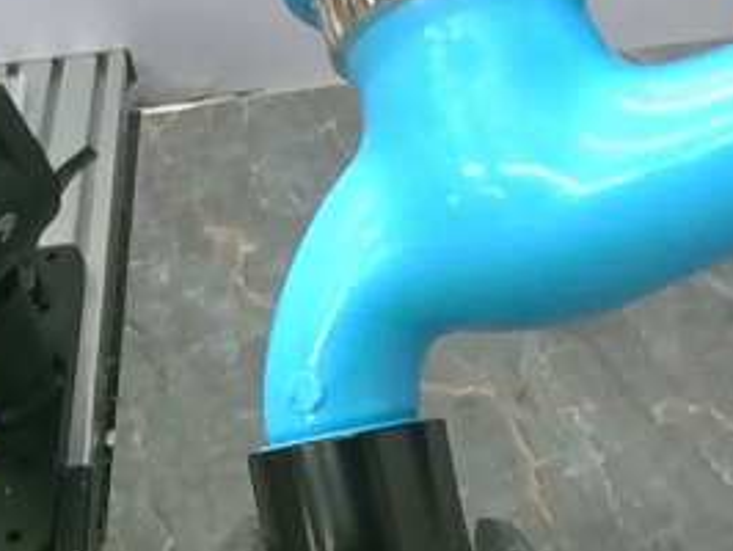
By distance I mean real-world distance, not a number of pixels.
Can you measure the spot at (670, 53) to the spot at (602, 9)?
8 centimeters

Can you measure the spot at (690, 367) to the spot at (389, 119)?
40 centimeters

Can you measure the spot at (596, 378) to the spot at (494, 469)?
7 centimeters

Quick one: depth of the spot at (494, 469)?
45 centimeters

